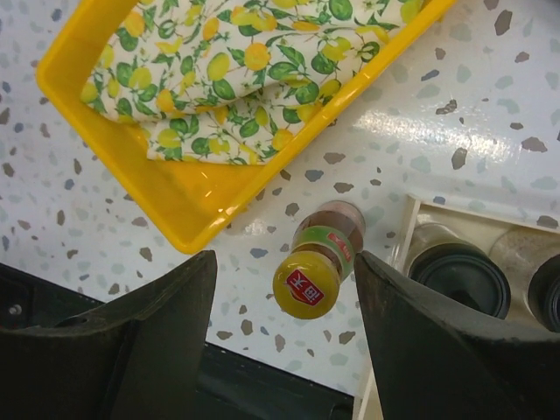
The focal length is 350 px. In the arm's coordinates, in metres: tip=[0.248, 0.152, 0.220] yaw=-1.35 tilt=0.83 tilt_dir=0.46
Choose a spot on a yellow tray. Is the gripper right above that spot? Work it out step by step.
Yellow tray: pixel (191, 200)
Where the gripper would land: (302, 243)
Offset right in the picture ≈ -0.161 m
Offset up in the picture ≈ 0.017 m
Picture right, in the arm's axes = (cos(yaw), sin(yaw)) = (cos(-1.35), sin(-1.35)) = (0.219, -0.976)
Picture up, in the arm's axes = (-sin(yaw), cos(yaw)) = (0.976, 0.219)
Move = offset right × picture right + offset up × picture up = -0.161 × (0.219, -0.976) + 0.017 × (0.976, 0.219) = (-0.019, 0.161) m
New position = tip + move = (0.248, 0.152) + (-0.019, 0.161) = (0.229, 0.313) m
Distance to move = √((-0.019)² + 0.161²) = 0.162 m
Lined up (within 0.02 m)? 0.162 ≥ 0.02, so no
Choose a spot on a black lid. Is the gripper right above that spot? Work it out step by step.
Black lid: pixel (456, 270)
Where the gripper would land: (302, 243)
Offset right in the picture ≈ 0.089 m
Offset up in the picture ≈ -0.024 m
Picture right, in the arm's axes = (cos(yaw), sin(yaw)) = (cos(-1.35), sin(-1.35)) = (0.219, -0.976)
Picture up, in the arm's axes = (-sin(yaw), cos(yaw)) = (0.976, 0.219)
Move = offset right × picture right + offset up × picture up = 0.089 × (0.219, -0.976) + (-0.024) × (0.976, 0.219) = (-0.004, -0.092) m
New position = tip + move = (0.248, 0.152) + (-0.004, -0.092) = (0.244, 0.060) m
Distance to move = √((-0.004)² + (-0.092)²) = 0.092 m
Lined up (within 0.02 m)? 0.092 ≥ 0.02, so no
